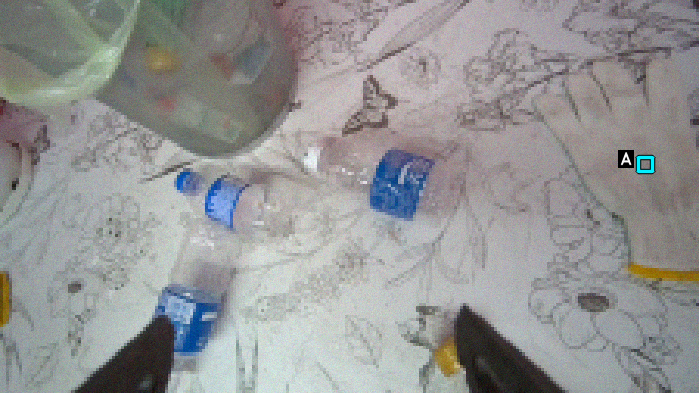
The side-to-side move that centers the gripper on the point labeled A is 32 centimetres to the right.
